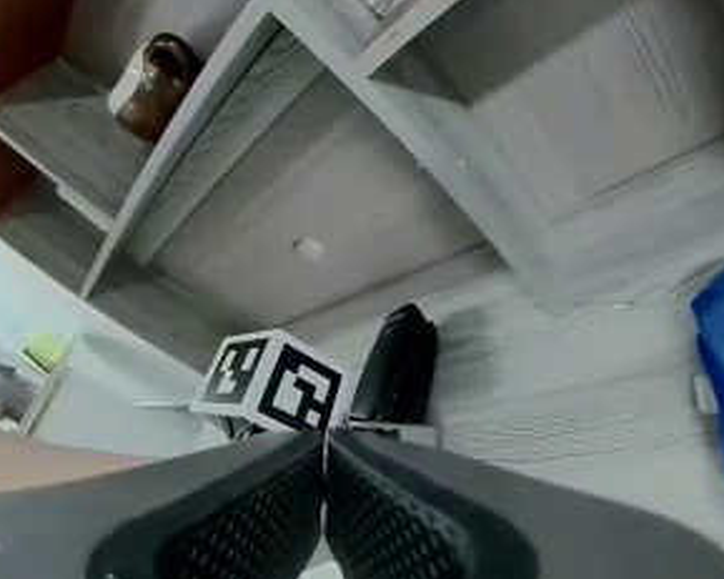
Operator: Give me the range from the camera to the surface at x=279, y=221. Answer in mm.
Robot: 514
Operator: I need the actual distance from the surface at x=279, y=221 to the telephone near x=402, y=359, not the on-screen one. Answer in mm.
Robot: 267
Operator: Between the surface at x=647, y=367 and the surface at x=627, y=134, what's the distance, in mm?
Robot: 217
